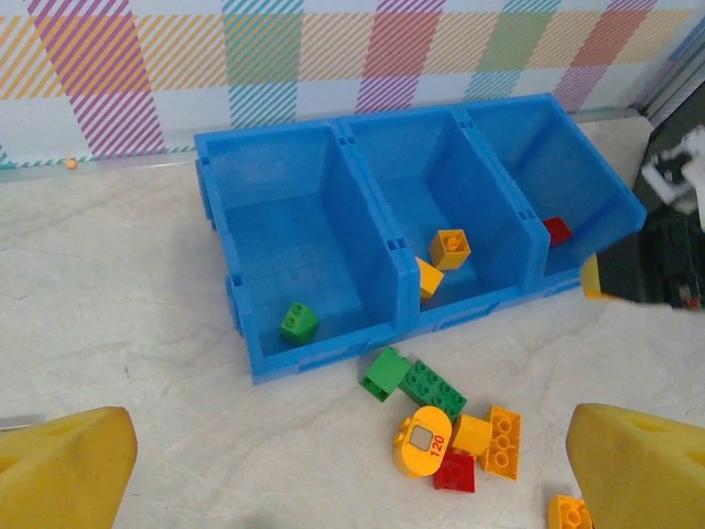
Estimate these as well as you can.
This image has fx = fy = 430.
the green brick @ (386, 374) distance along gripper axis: 26.4 cm.
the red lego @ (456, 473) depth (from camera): 39.8 cm.
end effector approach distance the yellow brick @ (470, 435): 22.8 cm.
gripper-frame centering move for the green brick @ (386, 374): 3.8 cm to the right; 20.7 cm down.
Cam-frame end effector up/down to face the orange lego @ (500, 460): Down.
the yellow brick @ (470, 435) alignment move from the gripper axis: 11.8 cm to the right; 25.1 cm down.
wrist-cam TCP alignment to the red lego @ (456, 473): 10.2 cm to the right; 27.4 cm down.
